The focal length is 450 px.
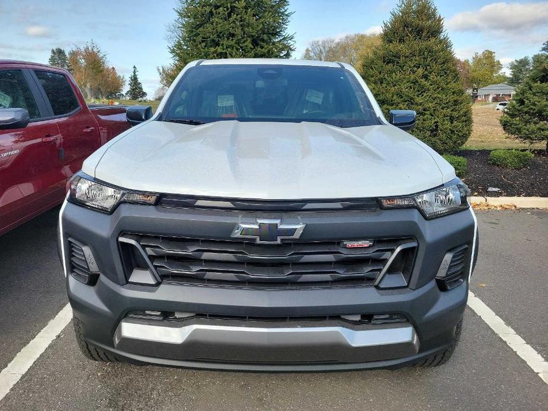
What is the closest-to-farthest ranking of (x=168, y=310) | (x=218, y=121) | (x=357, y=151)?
(x=168, y=310), (x=357, y=151), (x=218, y=121)

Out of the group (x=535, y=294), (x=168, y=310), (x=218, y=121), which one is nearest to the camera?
(x=168, y=310)

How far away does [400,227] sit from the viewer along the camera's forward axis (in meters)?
1.94

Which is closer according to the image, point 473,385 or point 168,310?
point 168,310

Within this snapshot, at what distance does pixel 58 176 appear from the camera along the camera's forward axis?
4.43 m

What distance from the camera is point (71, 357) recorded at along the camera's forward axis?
2.70 meters

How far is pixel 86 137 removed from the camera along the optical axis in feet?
16.8

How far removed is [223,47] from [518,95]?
6.56 metres

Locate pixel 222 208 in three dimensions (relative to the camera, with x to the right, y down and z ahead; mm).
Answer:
(-222, 14, 1934)

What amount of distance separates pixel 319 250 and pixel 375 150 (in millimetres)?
755

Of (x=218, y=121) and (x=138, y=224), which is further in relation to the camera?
(x=218, y=121)

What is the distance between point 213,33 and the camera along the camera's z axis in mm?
9992

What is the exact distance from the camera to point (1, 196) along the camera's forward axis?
3.55 meters

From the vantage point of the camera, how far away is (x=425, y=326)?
2.01 m

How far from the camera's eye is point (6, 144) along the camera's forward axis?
3.60 m

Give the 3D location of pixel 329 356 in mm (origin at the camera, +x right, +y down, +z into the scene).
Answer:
(239, 655, 1948)

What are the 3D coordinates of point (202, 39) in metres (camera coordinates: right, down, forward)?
(-1.60, -3.75, 10.11)

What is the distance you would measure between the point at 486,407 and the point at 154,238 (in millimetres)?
1892

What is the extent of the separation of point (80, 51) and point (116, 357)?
2365 inches

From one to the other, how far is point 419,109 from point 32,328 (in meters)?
7.58

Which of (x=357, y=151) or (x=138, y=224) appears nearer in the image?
(x=138, y=224)

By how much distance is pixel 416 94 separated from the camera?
8617 millimetres

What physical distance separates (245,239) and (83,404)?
1289mm
